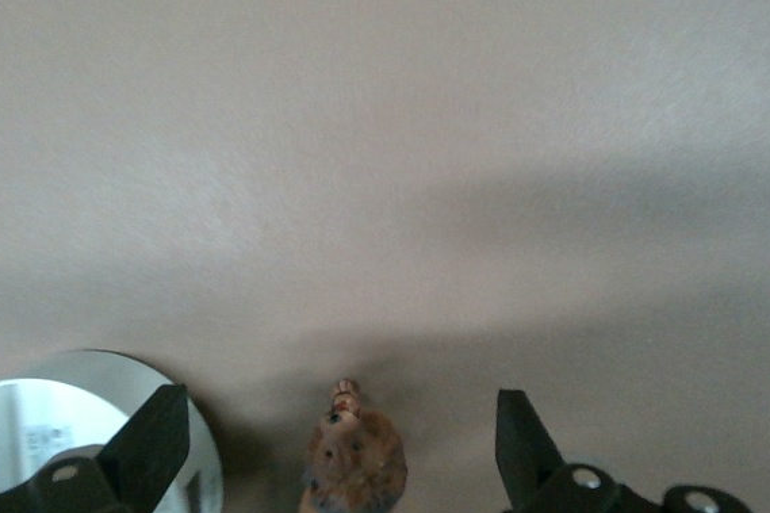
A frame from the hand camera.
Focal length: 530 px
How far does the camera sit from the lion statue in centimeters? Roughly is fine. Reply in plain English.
It's about 15 centimeters away.
